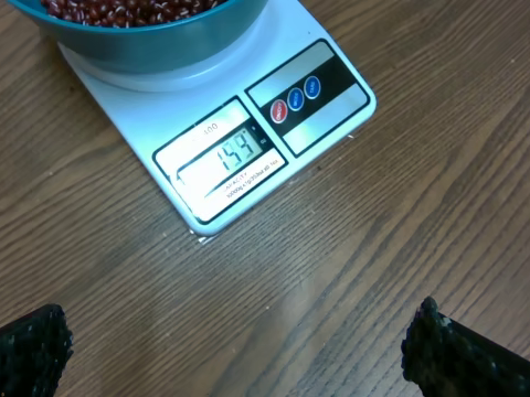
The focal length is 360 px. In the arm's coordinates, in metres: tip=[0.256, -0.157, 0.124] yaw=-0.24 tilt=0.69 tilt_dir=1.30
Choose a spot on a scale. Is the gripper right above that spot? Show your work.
Scale: pixel (225, 121)
Where the gripper would land: (237, 303)
Offset right in the image: about -0.009 m
Offset up in the image: about 0.112 m
Image right, in the arm's axes = (cos(yaw), sin(yaw)) = (cos(-0.24), sin(-0.24)) = (0.971, -0.238)
Image up, in the arm's axes = (-sin(yaw), cos(yaw)) = (0.238, 0.971)
Move = offset right * image right + offset up * image up = -0.009 * (0.971, -0.238) + 0.112 * (0.238, 0.971) = (0.018, 0.111) m
New position = tip + move = (0.256, -0.157) + (0.018, 0.111) = (0.274, -0.046) m
Distance to move = sqrt(0.018^2 + 0.111^2) = 0.112 m
Lined up (within 0.02 m)? 0.112 >= 0.02, so no
